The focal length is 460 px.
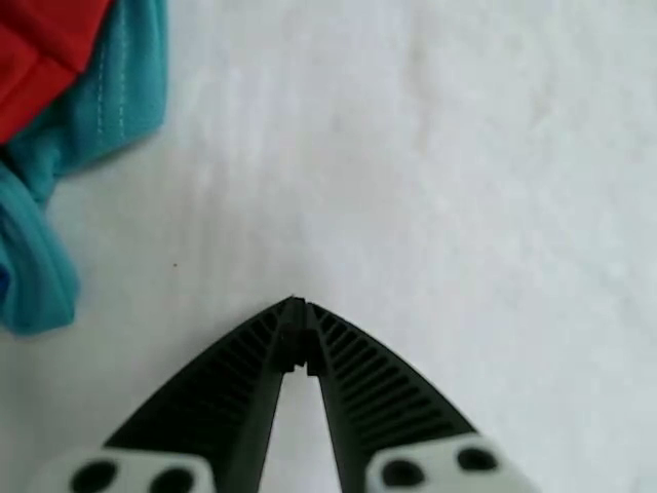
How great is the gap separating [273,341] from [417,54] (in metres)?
0.082

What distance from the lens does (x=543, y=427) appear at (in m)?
0.129

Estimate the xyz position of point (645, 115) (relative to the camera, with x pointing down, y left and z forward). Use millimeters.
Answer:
(-33, -81, 119)

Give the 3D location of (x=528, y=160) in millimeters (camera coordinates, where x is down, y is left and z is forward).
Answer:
(-22, -53, 123)

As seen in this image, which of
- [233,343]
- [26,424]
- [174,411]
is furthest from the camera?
[26,424]

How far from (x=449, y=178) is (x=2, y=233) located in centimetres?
11.7

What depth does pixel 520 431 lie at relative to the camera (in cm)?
13.0

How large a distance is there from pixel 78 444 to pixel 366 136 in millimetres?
127

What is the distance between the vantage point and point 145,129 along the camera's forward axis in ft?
0.408

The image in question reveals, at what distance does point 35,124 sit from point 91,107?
0.016 meters

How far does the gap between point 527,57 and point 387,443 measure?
0.101 m

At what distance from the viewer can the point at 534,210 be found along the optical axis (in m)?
0.124

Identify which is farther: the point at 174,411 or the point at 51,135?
the point at 51,135

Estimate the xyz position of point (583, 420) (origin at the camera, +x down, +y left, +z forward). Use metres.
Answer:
(0.048, -0.070, 0.128)

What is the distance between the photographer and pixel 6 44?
97 millimetres

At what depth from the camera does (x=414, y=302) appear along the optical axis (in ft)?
0.424

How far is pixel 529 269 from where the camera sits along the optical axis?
4.95 inches

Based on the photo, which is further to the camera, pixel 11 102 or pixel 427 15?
pixel 427 15

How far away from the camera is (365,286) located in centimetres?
13.0

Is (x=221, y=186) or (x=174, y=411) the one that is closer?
(x=174, y=411)

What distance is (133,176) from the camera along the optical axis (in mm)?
133

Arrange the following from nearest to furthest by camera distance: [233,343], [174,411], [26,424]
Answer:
[174,411]
[233,343]
[26,424]

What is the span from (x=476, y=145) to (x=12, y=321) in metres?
0.132
